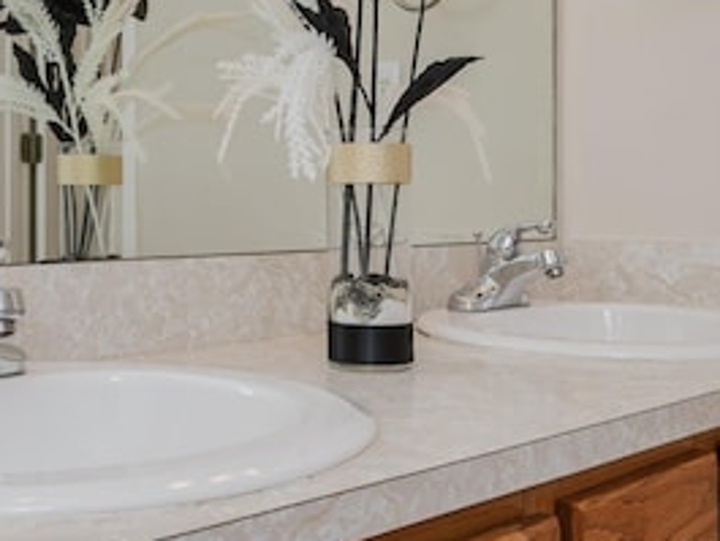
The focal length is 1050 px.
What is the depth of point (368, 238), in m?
1.089
